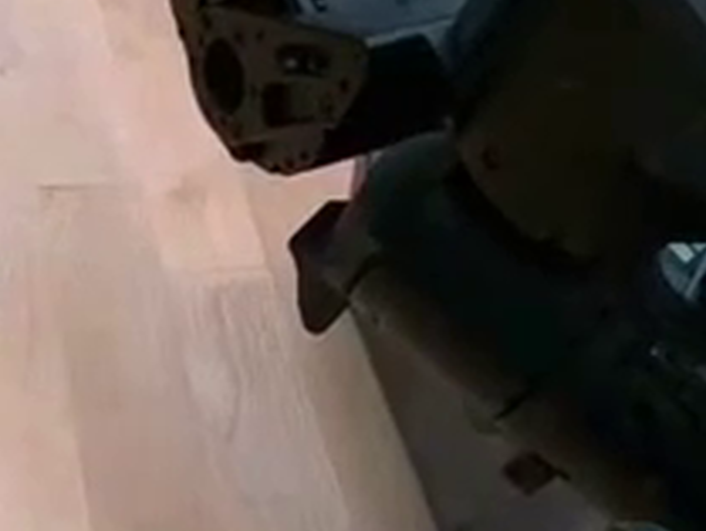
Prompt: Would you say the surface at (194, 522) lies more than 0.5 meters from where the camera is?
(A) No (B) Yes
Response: A

